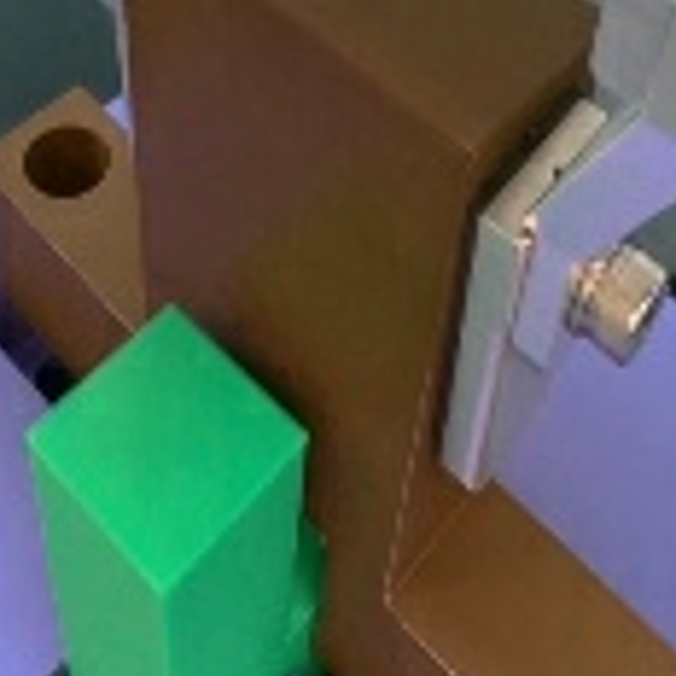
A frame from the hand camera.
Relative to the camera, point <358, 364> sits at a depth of 13.1 centimeters.
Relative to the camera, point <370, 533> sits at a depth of 14.7 centimeters.
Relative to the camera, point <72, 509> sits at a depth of 12.8 centimeters.
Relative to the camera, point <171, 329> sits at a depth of 14.5 centimeters.
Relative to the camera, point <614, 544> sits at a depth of 20.0 centimeters.
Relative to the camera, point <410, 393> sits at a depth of 12.5 centimeters.
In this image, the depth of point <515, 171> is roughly 11.2 centimeters.
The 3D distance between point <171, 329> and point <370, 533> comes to 4.0 centimeters.
